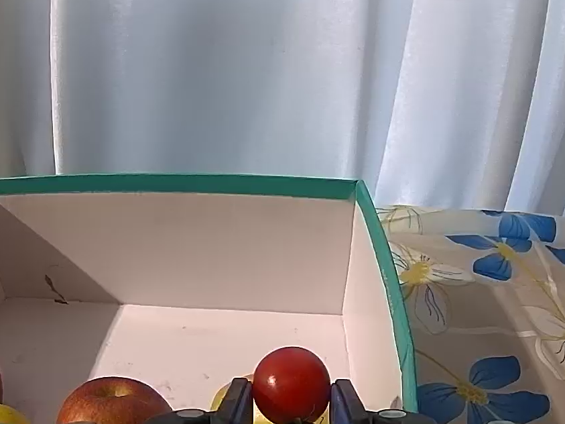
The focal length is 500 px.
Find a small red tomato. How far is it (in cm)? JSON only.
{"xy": [291, 384], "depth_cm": 13.6}
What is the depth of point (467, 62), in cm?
43.6
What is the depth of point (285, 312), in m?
0.368
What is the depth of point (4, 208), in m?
0.323
